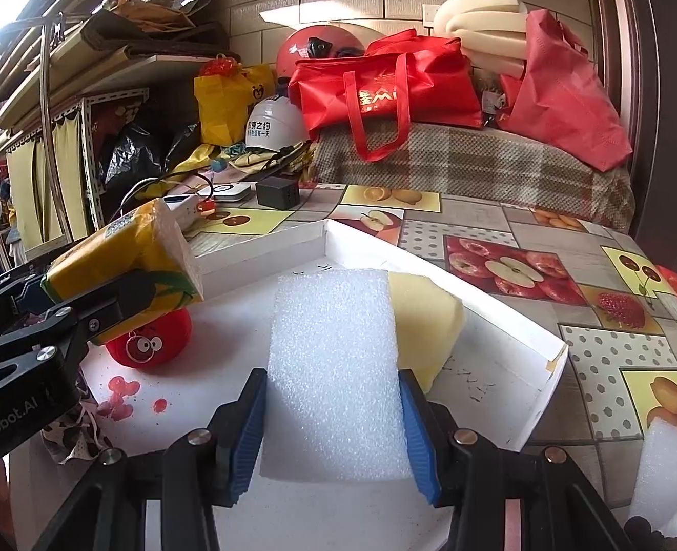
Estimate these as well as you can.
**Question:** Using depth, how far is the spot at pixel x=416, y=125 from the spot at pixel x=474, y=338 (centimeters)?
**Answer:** roughly 51.7 centimetres

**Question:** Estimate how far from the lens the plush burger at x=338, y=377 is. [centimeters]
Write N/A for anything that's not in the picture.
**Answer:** N/A

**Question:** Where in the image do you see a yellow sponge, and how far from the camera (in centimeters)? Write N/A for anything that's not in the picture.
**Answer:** x=426, y=322, 16.1 centimetres

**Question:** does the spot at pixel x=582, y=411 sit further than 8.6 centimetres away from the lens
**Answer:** yes

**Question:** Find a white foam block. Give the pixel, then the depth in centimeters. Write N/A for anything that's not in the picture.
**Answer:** x=336, y=373, 11.0 centimetres

